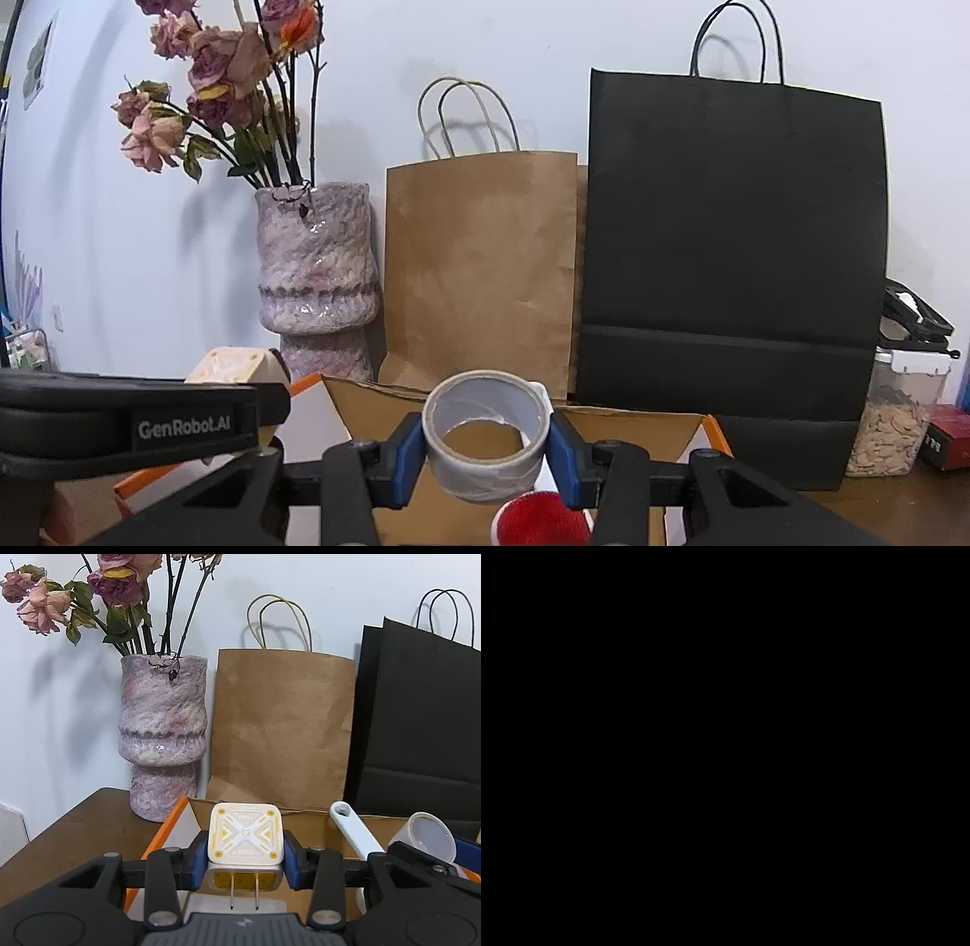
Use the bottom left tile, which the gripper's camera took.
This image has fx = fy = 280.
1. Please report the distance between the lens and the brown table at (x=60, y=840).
317 mm
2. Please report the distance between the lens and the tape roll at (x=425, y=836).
159 mm
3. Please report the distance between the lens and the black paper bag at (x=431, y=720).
316 mm
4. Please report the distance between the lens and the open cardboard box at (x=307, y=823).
337 mm
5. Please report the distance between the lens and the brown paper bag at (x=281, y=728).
390 mm
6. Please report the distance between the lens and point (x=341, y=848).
341 mm
